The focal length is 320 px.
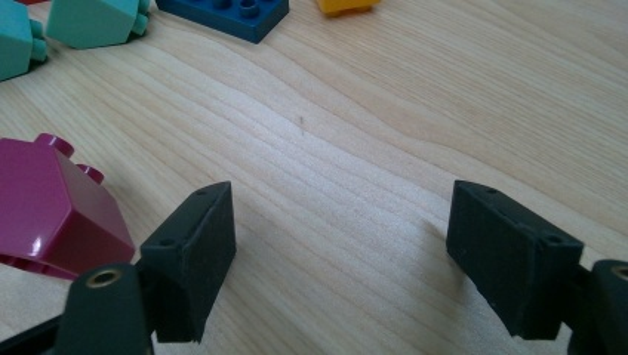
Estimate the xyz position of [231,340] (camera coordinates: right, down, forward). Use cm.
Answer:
(-2.3, 4.7, 9.1)

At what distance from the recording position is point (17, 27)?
13.6 centimetres

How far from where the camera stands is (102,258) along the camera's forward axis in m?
0.091

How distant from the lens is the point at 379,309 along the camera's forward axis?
9.5 cm

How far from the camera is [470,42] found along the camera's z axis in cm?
15.7

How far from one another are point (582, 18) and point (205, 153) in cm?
20.0

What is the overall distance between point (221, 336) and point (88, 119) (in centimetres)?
10.5

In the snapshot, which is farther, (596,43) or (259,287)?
(596,43)

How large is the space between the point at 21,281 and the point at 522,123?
18.7 cm

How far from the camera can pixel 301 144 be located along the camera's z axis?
12.6cm

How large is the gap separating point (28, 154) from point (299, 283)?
8.3 centimetres

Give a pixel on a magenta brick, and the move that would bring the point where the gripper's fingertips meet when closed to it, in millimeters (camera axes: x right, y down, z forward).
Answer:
(51, 206), offset (-73, 0, -35)

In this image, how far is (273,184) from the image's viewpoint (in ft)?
0.384

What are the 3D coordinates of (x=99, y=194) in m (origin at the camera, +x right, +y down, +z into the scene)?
(-0.068, 0.005, 0.101)

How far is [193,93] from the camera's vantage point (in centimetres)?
13.9

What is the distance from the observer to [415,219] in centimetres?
11.0

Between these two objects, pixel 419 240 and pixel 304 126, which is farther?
pixel 304 126

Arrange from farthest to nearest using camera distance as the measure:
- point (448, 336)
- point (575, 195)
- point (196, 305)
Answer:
point (575, 195) → point (448, 336) → point (196, 305)
